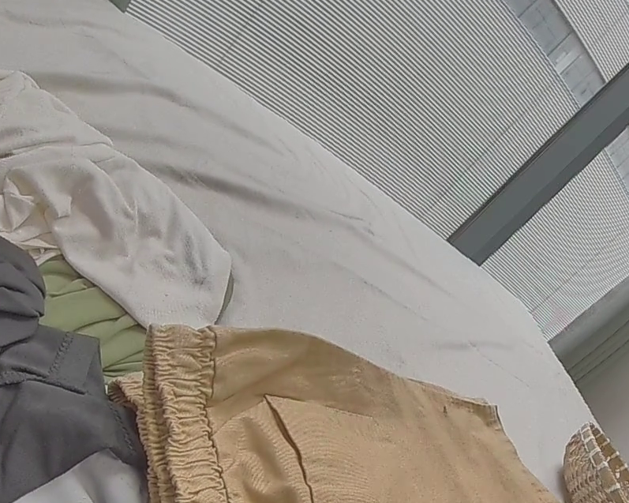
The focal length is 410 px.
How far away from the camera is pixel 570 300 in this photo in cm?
163.8

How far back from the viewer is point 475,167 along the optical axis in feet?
4.593

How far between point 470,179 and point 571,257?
584 millimetres

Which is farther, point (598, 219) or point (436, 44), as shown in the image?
point (598, 219)

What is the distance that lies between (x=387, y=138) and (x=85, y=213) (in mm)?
1155

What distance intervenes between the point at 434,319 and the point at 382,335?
201 mm

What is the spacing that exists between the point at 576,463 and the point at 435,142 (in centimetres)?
109.5

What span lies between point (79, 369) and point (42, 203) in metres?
0.114

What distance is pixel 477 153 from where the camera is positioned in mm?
1376

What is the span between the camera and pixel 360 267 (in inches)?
23.36

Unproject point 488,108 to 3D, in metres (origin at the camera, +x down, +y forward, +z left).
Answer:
(-0.496, 1.292, -0.561)

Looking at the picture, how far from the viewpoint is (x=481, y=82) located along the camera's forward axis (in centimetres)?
124.5

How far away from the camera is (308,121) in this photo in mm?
1242

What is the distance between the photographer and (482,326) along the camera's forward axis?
81.7cm

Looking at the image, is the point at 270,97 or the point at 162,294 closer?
the point at 162,294

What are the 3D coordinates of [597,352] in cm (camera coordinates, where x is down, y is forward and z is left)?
(43.0, 163.3, -134.8)

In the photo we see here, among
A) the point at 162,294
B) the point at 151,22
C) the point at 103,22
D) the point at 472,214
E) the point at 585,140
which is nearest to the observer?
the point at 162,294

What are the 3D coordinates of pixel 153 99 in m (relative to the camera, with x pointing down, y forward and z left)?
(-0.225, 0.582, 0.232)

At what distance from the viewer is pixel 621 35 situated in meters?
1.165

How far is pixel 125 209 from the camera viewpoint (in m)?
0.292

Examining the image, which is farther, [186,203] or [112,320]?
[186,203]

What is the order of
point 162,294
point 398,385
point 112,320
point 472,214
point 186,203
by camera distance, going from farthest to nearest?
point 472,214 → point 186,203 → point 398,385 → point 162,294 → point 112,320

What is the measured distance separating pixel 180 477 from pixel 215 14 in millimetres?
1187
